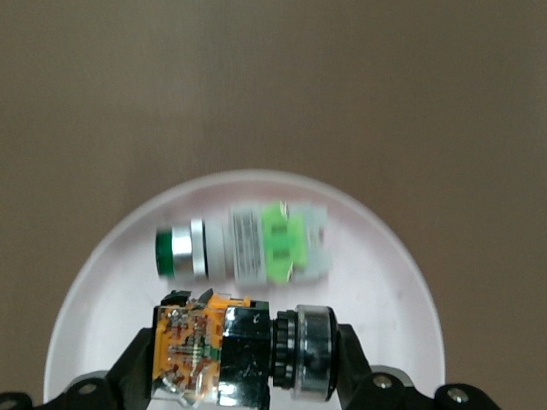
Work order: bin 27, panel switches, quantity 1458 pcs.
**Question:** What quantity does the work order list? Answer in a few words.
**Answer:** 1458 pcs

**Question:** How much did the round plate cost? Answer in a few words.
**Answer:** Can't tell from the photo.

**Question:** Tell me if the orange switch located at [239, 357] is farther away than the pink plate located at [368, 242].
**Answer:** no

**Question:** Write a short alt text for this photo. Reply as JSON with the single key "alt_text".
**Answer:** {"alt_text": "A black gripper with an electrical-looking component over a pale round plate, with another component on the plate, against a brown surface."}

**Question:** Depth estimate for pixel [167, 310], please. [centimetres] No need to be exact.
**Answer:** 14

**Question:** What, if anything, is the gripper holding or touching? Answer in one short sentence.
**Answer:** It appears to be holding a component with a clear and orange body and a black and silver end.

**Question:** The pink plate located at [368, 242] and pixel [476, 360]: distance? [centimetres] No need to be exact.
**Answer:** 9

